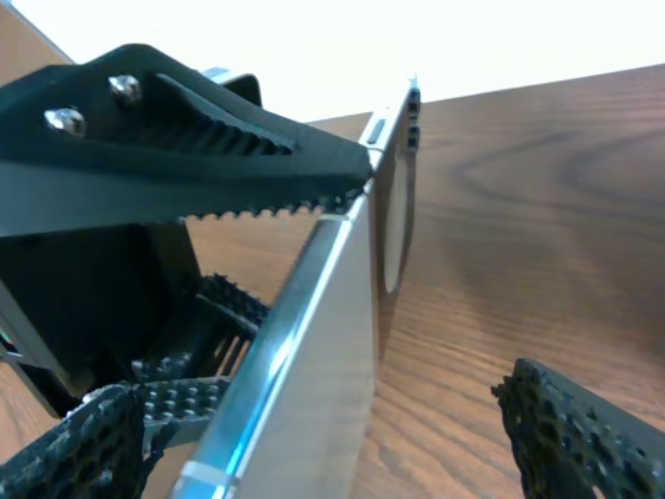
(1) Depth check: which is nearer the camera, the surface at (69, 349) or the phone at pixel (333, 312)?
Solution: phone at pixel (333, 312)
(2) Camera distance of the surface at (297, 234) (millimeters)?
Solution: 482
(3) Please compute the straight-line distance between the surface at (514, 56) and the phone at pixel (333, 312). (in millimeters)
Solution: 396
(4) What's the depth of the surface at (315, 187) in this frame (millimeters)?
Solution: 88
(5) Could you work out the distance between the surface at (69, 349) and the surface at (315, 187) (millimeters)?
Solution: 83
(6) What's the camera depth reading for the surface at (97, 167) (millimeters)?
Solution: 78
